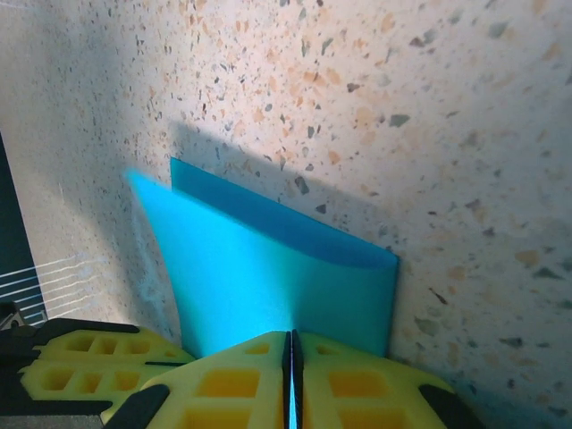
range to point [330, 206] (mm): 78
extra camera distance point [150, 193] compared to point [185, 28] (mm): 45
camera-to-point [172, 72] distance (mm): 115
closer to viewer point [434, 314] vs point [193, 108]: point [434, 314]
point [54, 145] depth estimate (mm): 270
